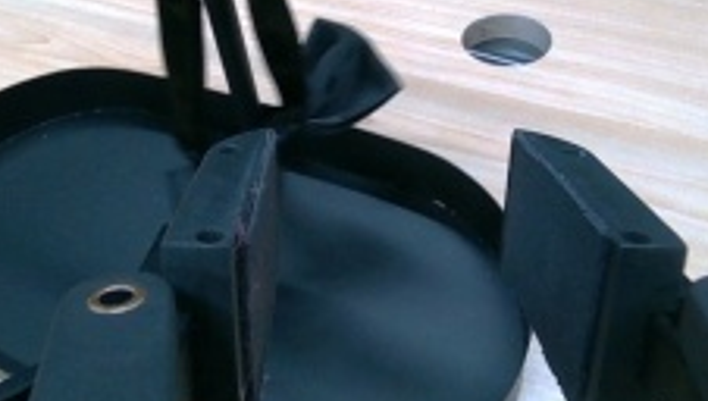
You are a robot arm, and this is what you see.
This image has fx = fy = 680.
nearer the camera, the surface at column 612, row 349 or the surface at column 706, row 1	the surface at column 612, row 349
nearer the camera, the surface at column 230, row 73 or the surface at column 61, row 83	the surface at column 230, row 73
nearer the camera, the surface at column 61, row 346 or the surface at column 39, row 180	the surface at column 61, row 346
3D dist the surface at column 706, row 1 to the tray at column 51, row 242	37.6 cm
the tray at column 51, row 242 z-depth	31.3 cm
the surface at column 408, row 114 depth estimate	35.1 cm
straight-line distance the surface at column 230, row 73 to the surface at column 612, row 349	23.1 cm
